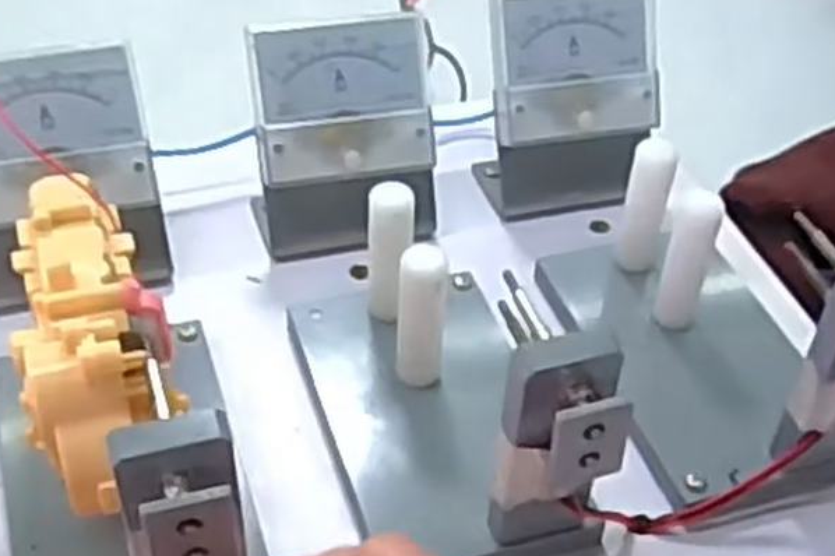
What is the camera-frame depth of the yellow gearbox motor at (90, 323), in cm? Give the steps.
Edge pixels: (81, 176), (81, 516)
True span across the view ≈ 8.9 cm
Span in the image = 516 − 176 = 340 px
Focal length ≈ 1120 px
Distance from the camera = focal length × true span / span in the image = 1120 × 8.9 / 340 = 29.3 cm
